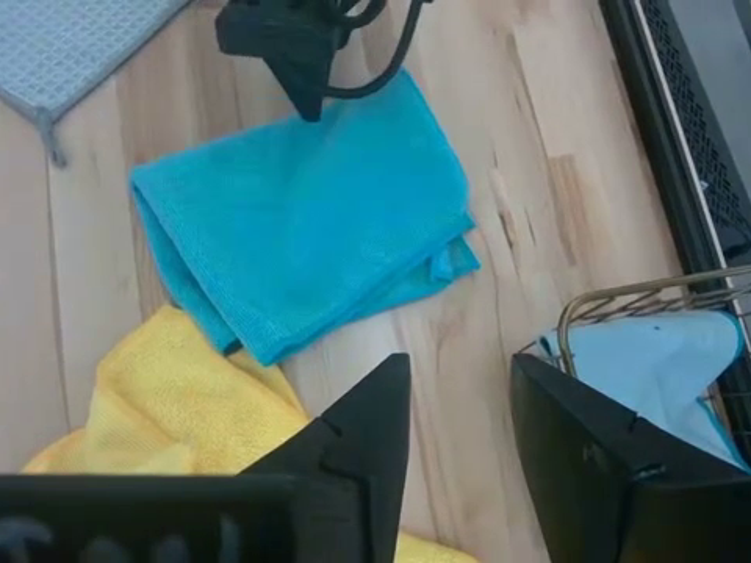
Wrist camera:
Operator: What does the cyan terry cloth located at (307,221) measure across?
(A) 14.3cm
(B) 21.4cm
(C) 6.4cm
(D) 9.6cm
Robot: (A) 14.3cm
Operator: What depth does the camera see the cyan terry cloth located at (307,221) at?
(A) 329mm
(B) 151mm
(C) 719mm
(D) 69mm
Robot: (A) 329mm
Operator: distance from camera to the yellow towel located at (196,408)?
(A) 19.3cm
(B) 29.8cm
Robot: (B) 29.8cm
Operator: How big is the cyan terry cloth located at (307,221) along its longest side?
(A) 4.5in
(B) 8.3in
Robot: (B) 8.3in
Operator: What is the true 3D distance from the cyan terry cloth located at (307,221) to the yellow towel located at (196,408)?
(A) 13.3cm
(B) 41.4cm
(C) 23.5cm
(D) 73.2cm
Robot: (A) 13.3cm
